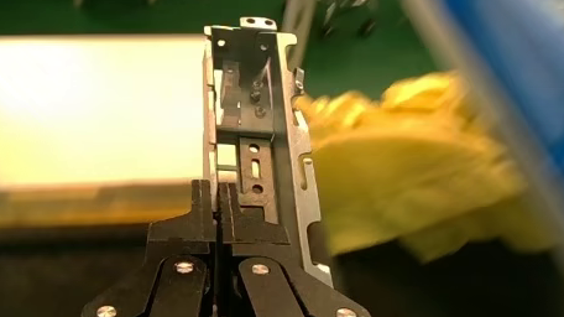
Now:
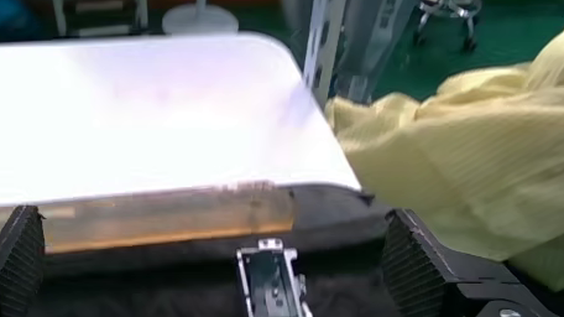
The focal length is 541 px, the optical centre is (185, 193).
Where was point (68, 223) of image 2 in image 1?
[92, 203]
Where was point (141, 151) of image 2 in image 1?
[144, 146]
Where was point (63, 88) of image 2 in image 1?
[87, 87]
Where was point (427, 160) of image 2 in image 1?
[349, 163]
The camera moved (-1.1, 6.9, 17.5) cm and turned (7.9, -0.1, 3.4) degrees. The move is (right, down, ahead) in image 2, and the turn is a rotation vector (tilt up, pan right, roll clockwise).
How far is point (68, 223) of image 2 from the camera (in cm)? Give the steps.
Match in image 1: (92, 203)
Lens distortion: small
With the camera's turn undone = (92, 203) rotated by (-7.9, 0.1, -3.4) degrees = (95, 284)
Shift in y = 284 − 223 = 61 px
Pixels from centre = 284 − 193 = 91 px
Depth = (focal length × move down − pixels from centre × move ahead) / shift = (541 × 6.9 − 91 × 17.5) / 61 = (3732.9 − 1592.5) / 61 = 2140.4 / 61 = 35.1 cm
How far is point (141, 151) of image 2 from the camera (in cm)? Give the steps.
Match in image 1: (144, 146)
Lens distortion: small
With the camera's turn undone = (144, 146) rotated by (-7.9, 0.1, -3.4) degrees = (145, 223)
Shift in y = 223 − 151 = 72 px
Pixels from centre = 223 − 193 = 30 px
Depth = (focal length × move down − pixels from centre × move ahead) / shift = (541 × 6.9 − 30 × 17.5) / 72 = (3732.9 − 525) / 72 = 3207.9 / 72 = 44.6 cm
